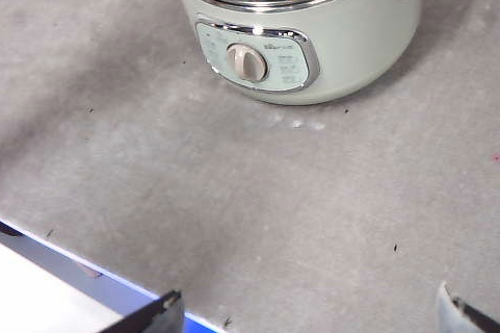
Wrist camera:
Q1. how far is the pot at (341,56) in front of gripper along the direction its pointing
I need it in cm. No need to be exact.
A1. 33 centimetres

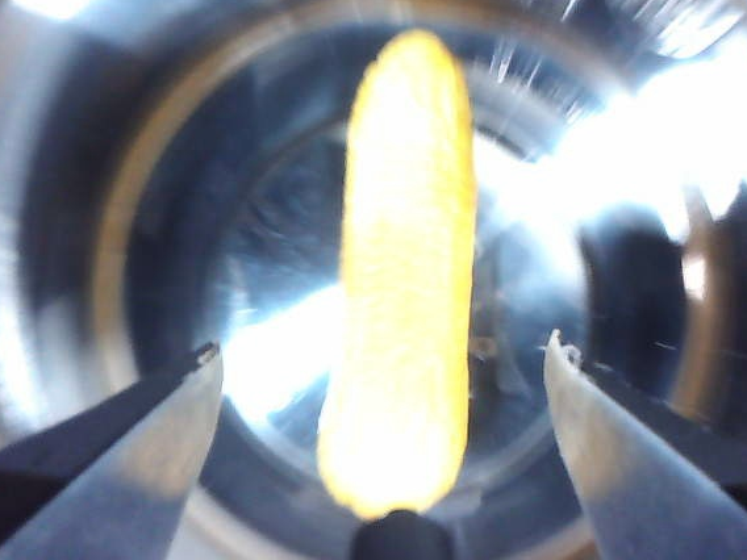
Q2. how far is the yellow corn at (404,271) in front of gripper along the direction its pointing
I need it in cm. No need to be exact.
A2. 4 centimetres

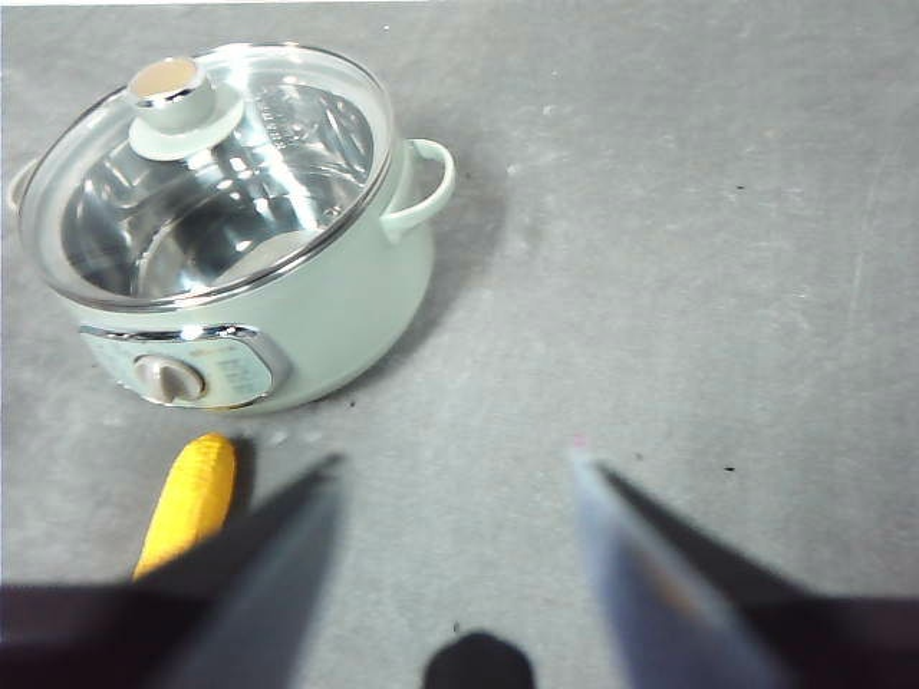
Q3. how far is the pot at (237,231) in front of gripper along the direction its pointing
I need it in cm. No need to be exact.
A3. 37 centimetres

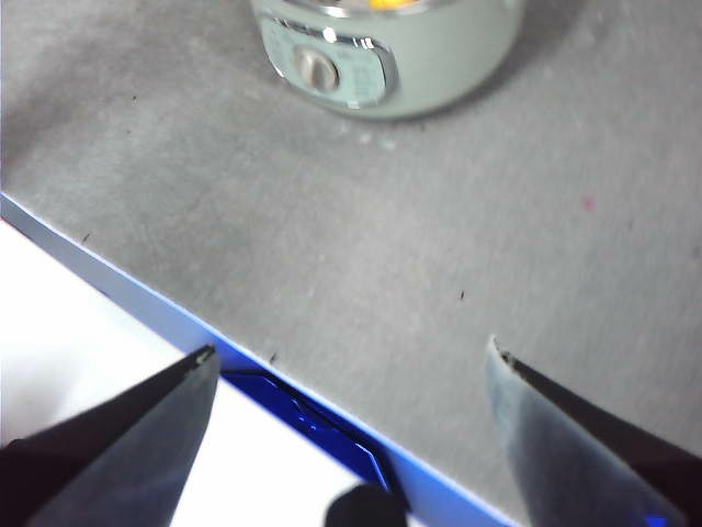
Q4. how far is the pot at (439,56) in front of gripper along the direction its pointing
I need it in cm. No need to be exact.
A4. 29 centimetres

